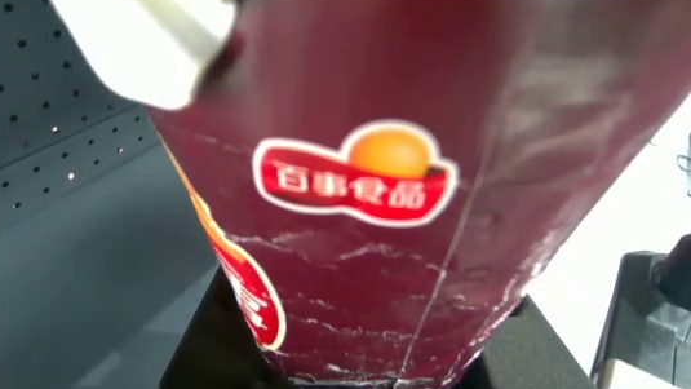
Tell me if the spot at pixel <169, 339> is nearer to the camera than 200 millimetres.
Nope
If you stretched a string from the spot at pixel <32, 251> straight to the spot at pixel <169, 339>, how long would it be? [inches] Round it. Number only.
5
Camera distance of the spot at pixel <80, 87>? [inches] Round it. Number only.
13
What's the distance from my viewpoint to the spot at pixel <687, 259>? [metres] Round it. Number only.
0.50
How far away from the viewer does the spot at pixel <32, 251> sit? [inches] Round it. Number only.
12
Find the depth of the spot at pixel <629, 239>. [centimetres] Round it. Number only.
60
